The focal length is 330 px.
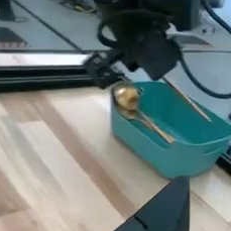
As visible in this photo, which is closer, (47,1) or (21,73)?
(21,73)

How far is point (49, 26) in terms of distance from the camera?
3808mm

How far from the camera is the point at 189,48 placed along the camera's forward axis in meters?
4.199

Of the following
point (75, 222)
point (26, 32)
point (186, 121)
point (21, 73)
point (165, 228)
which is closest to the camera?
point (165, 228)

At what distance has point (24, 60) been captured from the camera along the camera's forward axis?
29.91 inches

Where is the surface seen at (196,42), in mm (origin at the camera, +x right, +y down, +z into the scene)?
(1139, -1028, 4547)

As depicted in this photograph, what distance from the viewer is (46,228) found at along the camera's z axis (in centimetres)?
39.4

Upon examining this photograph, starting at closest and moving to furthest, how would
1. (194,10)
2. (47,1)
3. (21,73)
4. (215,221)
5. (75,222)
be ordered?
(194,10) < (75,222) < (215,221) < (21,73) < (47,1)

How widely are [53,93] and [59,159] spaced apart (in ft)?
0.705

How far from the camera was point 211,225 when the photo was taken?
435 mm

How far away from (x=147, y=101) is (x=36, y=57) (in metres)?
0.296

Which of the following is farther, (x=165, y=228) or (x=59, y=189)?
(x=59, y=189)

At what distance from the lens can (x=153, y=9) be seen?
1.277 ft

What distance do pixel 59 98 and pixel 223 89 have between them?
9.172 ft

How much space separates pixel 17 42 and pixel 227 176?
2.959m

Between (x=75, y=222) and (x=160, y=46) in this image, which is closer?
(x=75, y=222)

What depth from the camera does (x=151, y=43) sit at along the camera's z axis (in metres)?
0.449

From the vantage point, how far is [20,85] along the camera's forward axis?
671mm

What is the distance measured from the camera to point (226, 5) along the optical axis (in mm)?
5096

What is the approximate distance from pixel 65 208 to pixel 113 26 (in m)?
0.239

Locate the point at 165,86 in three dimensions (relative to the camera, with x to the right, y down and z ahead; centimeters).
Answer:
(9.9, -5.8, 64.7)

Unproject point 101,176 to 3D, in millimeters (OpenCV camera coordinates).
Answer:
(-18, 89, 493)

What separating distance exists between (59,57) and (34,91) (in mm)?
172
